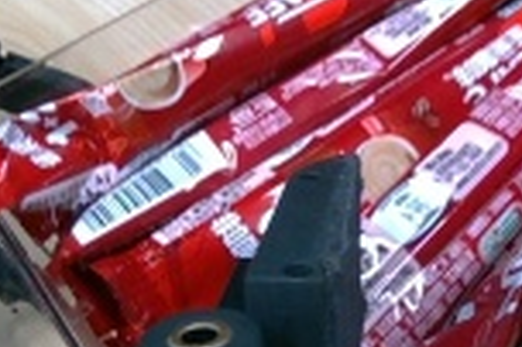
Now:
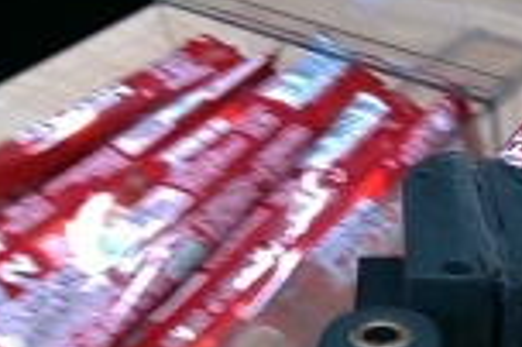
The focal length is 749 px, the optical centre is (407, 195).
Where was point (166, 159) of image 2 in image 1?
[458, 79]
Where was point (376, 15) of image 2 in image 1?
out of view
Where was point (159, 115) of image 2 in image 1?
[419, 4]
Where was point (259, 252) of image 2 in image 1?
out of view
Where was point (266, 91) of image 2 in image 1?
out of view
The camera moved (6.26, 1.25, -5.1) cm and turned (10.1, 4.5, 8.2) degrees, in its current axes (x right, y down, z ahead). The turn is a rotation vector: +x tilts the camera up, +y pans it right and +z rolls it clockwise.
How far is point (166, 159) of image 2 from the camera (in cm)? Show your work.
Match in image 1: (458, 79)
Lens distortion: small
Corrected for the turn = (458, 79) rotated by (-10.1, -4.5, -8.2) degrees = (391, 210)
Disparity in x = 391 - 166 = 225 px
Pixels from centre = 391 - 407 = -16 px
Depth = (focal length × move right - pixels from centre × move ahead) / disparity = (749 × 6.26 - (-16) × (-5.1)) / 225 = (4688.74 - 81.6) / 225 = 4607.14 / 225 = 20.5 cm
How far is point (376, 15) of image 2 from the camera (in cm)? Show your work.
Match in image 1: out of view, so can't triangulate
Depth ≈ 37.6 cm
